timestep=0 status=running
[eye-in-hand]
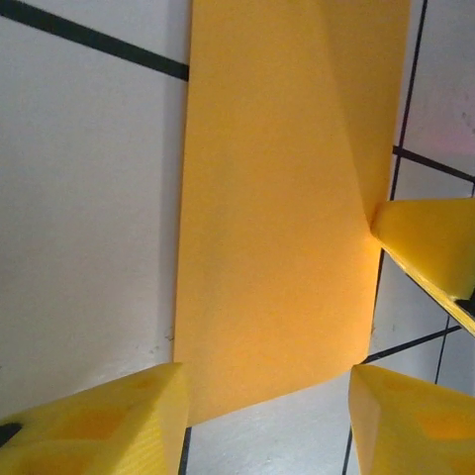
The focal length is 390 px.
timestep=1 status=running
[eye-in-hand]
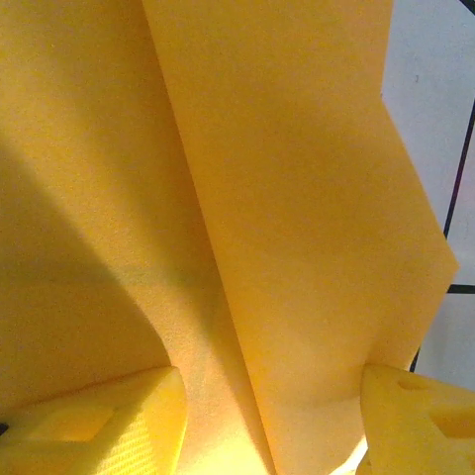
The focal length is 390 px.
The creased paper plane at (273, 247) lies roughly 3.4 cm from the fingertips.
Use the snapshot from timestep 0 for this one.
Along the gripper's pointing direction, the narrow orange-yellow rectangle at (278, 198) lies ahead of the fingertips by 5.3 cm.
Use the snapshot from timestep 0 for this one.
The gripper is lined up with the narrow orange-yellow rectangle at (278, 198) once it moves 0.4 cm right and 2.7 cm up.
